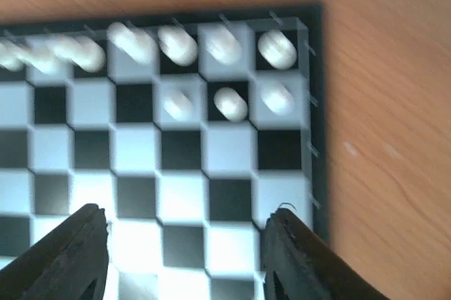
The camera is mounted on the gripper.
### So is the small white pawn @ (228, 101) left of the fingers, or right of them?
right

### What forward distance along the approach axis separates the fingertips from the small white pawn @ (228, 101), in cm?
14.0

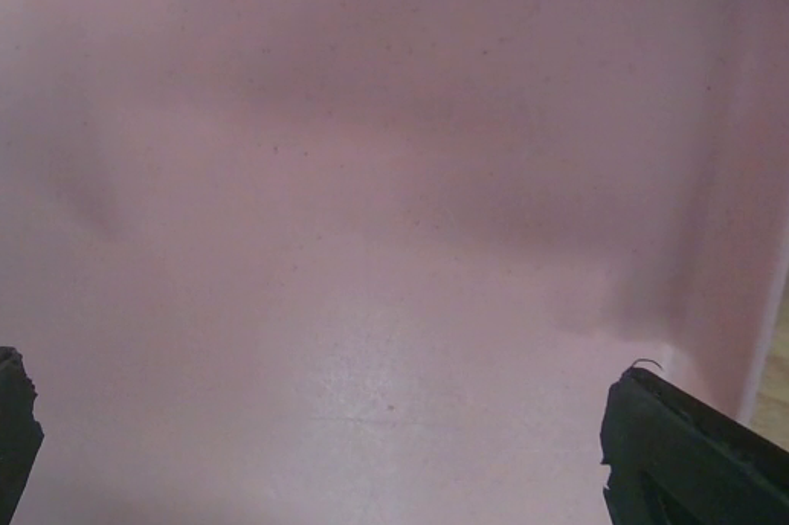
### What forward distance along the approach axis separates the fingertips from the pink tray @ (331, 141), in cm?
2.9

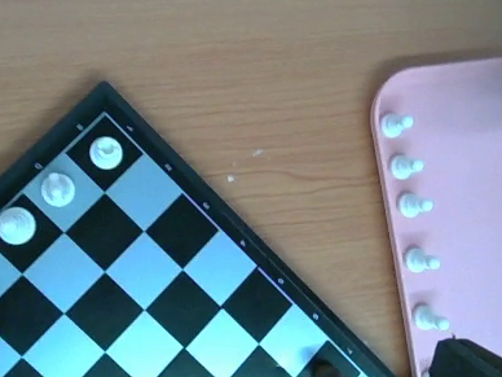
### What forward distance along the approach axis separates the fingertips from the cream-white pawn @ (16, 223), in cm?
16.3

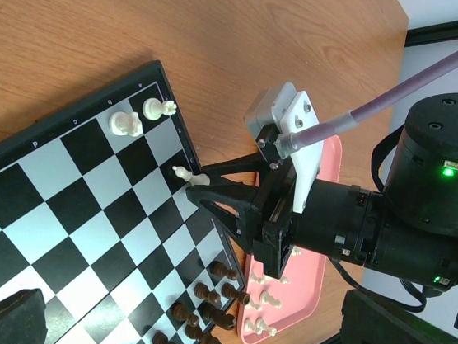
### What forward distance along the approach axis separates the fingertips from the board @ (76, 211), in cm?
13.7

